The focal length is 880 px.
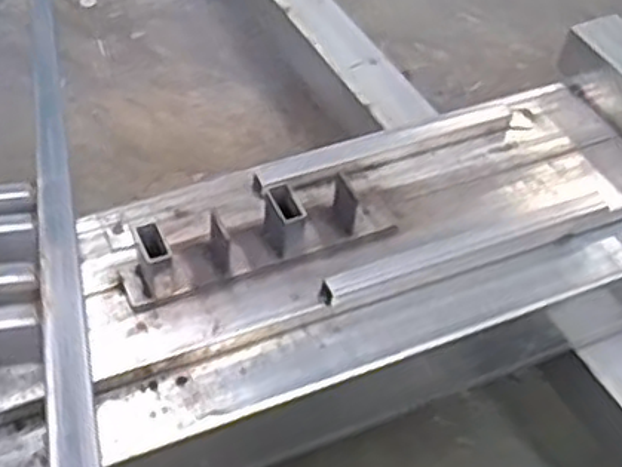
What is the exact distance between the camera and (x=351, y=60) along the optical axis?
1124 millimetres

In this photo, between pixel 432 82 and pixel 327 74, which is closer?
pixel 327 74

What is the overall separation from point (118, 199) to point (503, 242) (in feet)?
1.770

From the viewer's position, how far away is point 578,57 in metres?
0.921

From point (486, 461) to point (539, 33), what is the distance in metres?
0.708

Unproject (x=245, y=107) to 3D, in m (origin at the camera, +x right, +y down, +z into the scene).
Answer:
(-0.096, -0.186, 1.282)

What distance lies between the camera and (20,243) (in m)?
0.660

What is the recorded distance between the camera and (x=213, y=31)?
136.1 cm

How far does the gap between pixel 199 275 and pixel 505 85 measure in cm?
84.5

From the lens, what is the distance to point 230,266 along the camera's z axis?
2.390 feet

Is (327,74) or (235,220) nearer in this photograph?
(235,220)

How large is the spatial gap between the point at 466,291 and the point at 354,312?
11.2 centimetres

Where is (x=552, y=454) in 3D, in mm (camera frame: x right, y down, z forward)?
(252, 230, 1001)

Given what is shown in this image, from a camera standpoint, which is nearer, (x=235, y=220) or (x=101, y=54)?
(x=235, y=220)

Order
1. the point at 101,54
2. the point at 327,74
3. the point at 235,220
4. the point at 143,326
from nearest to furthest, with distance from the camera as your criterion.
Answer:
the point at 143,326 → the point at 235,220 → the point at 327,74 → the point at 101,54

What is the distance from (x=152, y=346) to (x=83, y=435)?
0.203 m

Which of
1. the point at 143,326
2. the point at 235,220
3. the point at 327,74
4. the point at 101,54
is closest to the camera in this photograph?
the point at 143,326

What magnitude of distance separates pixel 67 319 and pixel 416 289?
326 millimetres

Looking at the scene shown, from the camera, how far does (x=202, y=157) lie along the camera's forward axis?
1.197 meters

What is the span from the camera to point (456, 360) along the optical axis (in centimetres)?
94.5

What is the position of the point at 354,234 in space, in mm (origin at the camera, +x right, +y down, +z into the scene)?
(36, 0, 777)

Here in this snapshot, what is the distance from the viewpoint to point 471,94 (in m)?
1.317

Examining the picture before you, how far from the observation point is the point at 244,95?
129.1cm
